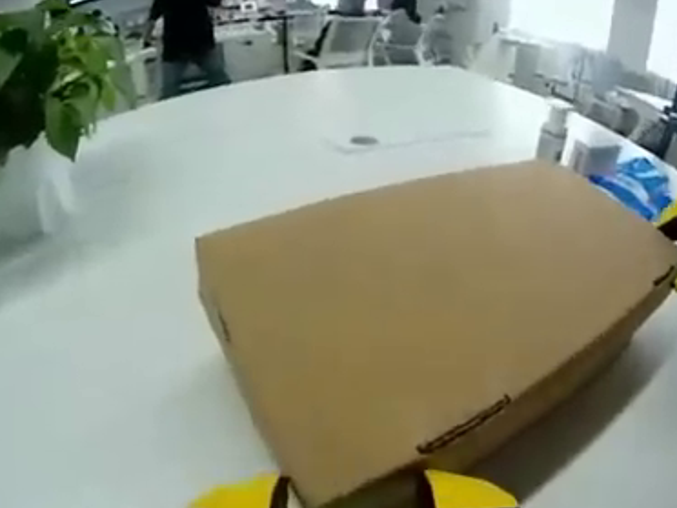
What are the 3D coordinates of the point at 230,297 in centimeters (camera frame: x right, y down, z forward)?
(-4.7, 1.8, 16.2)

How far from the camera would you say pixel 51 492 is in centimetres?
15.6

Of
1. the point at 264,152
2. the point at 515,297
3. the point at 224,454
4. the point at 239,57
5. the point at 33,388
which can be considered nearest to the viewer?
the point at 515,297

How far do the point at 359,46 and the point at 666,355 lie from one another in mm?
2762

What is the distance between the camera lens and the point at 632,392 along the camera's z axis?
0.208m

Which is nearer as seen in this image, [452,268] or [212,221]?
[452,268]

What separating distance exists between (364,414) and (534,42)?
17.220ft

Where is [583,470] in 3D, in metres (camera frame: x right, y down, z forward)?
(0.148, 0.125, 0.169)

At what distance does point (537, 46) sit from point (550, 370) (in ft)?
17.057

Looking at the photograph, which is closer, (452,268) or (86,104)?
(452,268)

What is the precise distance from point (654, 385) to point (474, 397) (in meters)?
0.223

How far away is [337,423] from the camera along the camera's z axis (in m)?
0.114

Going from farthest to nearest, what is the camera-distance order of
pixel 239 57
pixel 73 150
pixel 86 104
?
pixel 239 57
pixel 86 104
pixel 73 150

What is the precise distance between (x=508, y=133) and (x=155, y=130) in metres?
0.658

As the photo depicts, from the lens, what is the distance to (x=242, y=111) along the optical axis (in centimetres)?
70.5

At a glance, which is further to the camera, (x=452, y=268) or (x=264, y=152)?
(x=264, y=152)

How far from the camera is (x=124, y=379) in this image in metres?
0.230

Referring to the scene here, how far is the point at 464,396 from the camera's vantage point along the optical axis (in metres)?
0.119

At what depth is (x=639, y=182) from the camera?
1.285 ft

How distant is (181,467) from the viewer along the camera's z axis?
18.2 cm

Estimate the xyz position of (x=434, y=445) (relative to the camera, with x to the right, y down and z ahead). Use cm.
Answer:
(3.0, 5.9, 10.6)

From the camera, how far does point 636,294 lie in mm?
161

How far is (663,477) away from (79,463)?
38.5 cm
